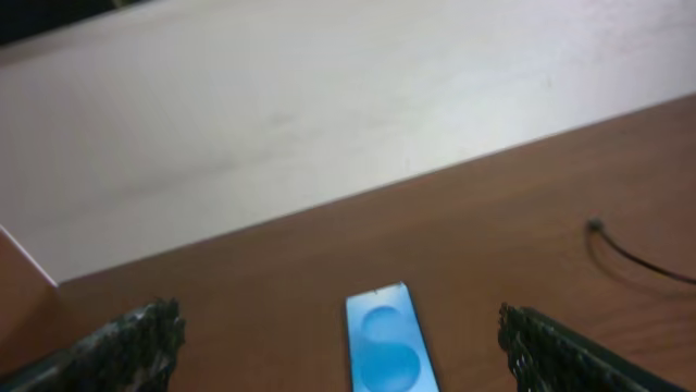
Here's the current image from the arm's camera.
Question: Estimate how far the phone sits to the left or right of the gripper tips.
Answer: Looks like 4 centimetres right.

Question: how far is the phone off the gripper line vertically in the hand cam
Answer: About 21 centimetres down.

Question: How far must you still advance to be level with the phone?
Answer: About 16 centimetres along the axis.

